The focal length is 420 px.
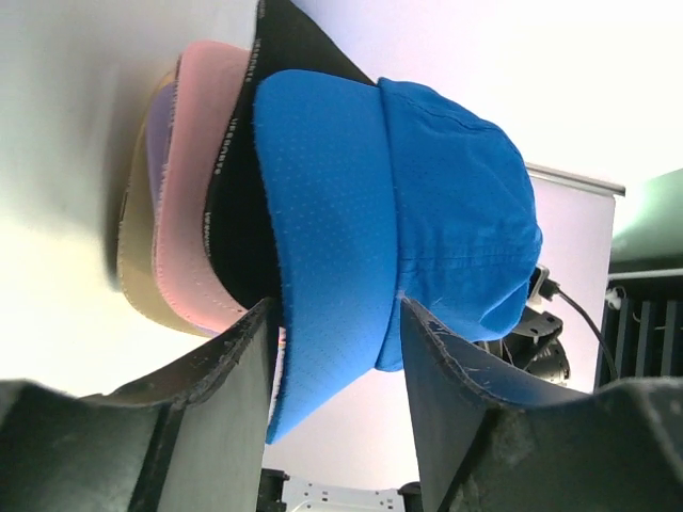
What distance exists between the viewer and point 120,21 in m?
0.183

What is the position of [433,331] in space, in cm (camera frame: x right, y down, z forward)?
(2.3, 2.0, 10.9)

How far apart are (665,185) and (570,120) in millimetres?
899

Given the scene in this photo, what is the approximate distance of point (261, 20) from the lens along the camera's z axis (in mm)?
166

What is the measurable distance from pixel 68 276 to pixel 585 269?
1.178m

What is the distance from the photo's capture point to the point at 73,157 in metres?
0.168

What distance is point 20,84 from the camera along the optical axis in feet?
0.431

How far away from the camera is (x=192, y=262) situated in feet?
0.594

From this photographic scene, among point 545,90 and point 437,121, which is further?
point 545,90

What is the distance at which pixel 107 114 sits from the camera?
188 mm

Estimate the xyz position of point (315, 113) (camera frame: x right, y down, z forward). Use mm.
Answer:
(-10, -51, 149)

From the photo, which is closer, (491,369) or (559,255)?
(491,369)

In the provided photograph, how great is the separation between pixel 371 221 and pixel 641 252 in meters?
2.375

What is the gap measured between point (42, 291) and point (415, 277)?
15.0 cm

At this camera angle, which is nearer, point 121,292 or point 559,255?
point 121,292

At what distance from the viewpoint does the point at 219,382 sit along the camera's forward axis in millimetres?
77

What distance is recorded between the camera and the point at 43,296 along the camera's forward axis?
0.541ft

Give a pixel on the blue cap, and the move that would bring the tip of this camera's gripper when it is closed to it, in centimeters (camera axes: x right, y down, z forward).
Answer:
[427, 192], offset (3.6, -4.5, 2.3)
